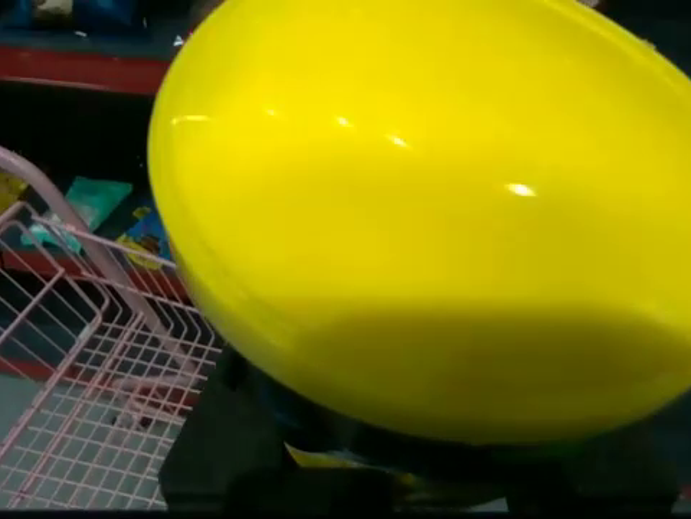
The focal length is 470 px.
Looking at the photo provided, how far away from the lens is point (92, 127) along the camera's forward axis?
1.069 m

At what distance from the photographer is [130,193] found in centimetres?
100.3

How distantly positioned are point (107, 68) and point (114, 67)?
0.42 inches

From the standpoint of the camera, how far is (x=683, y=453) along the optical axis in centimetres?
104.7

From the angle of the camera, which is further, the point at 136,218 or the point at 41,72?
the point at 136,218

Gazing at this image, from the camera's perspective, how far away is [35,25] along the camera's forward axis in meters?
0.627

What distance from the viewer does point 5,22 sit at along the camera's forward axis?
652 mm

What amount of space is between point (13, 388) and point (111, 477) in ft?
1.360

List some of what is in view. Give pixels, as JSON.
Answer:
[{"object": "yellow lid", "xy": [470, 215]}]

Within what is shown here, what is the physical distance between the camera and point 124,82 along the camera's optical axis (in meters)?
0.585

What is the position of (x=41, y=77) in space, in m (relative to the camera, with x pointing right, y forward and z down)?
(-0.390, 0.608, -0.233)

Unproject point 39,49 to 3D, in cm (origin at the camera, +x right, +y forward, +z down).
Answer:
(-38.9, 60.5, -26.7)

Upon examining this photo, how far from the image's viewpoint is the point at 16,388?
4.152 feet

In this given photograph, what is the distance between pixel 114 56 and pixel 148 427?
2.823ft

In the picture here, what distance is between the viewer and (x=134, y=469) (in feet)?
3.649

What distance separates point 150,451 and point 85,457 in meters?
0.160

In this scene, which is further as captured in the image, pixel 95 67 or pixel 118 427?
pixel 118 427

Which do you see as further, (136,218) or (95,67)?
(136,218)
